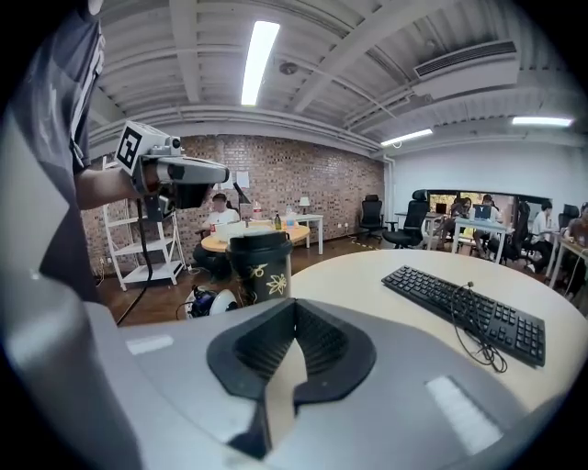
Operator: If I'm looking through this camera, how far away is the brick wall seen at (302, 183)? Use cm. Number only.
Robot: 286.9
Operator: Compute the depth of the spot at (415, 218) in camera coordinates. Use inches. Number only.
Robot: 70.3
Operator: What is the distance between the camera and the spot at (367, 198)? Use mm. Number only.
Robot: 3289
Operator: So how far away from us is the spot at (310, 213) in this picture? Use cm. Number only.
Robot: 307.1
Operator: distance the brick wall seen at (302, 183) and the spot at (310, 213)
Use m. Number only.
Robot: 0.684
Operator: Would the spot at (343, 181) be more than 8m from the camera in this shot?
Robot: no
